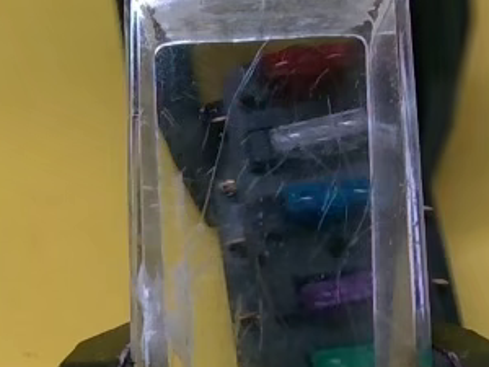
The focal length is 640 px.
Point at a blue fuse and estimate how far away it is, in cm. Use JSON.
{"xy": [325, 201], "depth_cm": 10.2}
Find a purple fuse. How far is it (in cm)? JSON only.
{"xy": [343, 291], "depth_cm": 10.1}
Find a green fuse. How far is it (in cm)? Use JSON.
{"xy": [343, 361], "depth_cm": 10.1}
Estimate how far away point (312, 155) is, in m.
0.103
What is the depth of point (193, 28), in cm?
10.1
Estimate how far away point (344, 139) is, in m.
0.101
